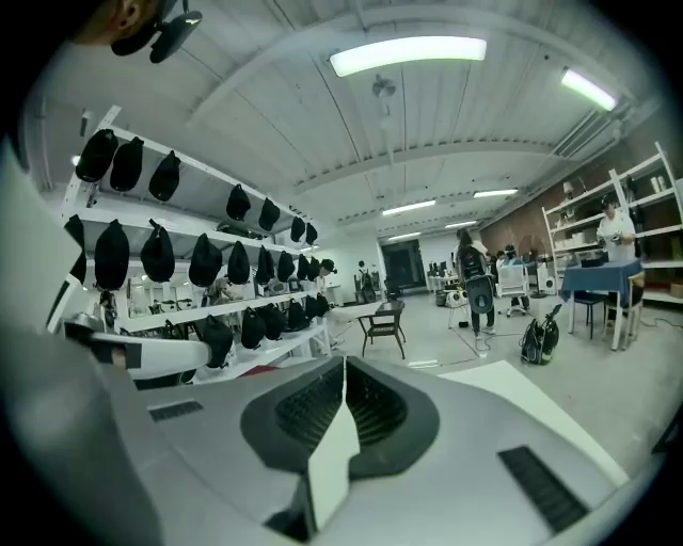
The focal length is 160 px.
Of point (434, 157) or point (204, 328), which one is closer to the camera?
point (204, 328)

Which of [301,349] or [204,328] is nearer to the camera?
[204,328]

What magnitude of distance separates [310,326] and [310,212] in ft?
8.354

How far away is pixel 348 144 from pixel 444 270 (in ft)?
12.413

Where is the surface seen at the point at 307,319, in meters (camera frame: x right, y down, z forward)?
(-0.376, 0.418, 1.532)

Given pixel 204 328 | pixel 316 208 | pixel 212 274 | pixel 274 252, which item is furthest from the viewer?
pixel 316 208

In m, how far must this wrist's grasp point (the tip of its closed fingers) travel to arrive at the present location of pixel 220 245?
1.152

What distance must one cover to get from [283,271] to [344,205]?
9.662ft

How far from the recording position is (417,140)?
1.805 metres

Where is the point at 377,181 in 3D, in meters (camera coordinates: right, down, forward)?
(0.612, -1.872, 2.840)

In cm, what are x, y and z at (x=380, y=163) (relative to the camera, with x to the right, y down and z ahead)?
(53.2, -175.7, 214.7)

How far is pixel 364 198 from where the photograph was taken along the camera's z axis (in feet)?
11.385

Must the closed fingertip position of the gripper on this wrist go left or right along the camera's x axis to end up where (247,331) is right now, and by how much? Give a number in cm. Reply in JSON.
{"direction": "left", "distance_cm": 56.5}

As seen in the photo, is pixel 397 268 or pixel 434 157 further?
pixel 397 268

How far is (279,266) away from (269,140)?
1676 millimetres

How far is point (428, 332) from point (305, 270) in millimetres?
2256

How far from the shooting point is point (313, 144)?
1758 mm

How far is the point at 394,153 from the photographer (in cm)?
206.6

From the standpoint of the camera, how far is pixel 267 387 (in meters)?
0.060

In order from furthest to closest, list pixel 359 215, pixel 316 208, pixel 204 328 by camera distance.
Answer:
1. pixel 359 215
2. pixel 316 208
3. pixel 204 328

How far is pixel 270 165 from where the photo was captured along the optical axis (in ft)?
6.462

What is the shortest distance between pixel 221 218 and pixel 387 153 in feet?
7.986

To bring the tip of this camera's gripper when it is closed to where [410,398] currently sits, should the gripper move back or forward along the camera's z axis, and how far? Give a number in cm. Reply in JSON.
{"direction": "back", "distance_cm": 5.1}

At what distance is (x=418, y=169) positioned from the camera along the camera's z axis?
2475mm

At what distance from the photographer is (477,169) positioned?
7.691ft

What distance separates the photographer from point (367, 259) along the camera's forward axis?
4.447 m

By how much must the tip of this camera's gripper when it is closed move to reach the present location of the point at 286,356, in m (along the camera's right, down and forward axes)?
(-0.799, 1.027, 1.868)
